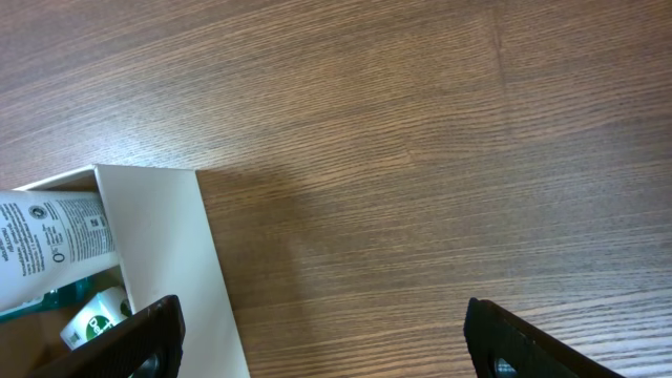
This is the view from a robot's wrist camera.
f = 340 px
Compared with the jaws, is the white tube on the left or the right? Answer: left
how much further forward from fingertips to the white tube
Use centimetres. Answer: 7.4 cm
